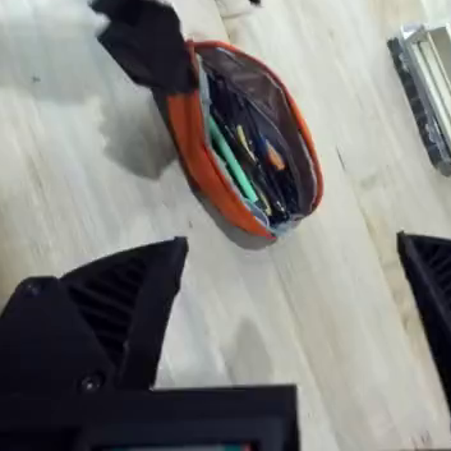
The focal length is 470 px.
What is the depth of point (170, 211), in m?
0.511
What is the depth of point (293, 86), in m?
0.600
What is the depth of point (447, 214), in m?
0.653
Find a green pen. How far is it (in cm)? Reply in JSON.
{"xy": [236, 170], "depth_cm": 50.8}
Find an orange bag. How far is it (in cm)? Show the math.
Pixel: (276, 155)
Opposite edges: (190, 41), (288, 228)
Size in pixels = √((288 − 190)² + (228 − 41)²) = 211 px
Actual size ≈ 21.7 cm
Depth = focal length × actual size / size in pixels = 470 × 21.7 / 211 = 48.3 cm
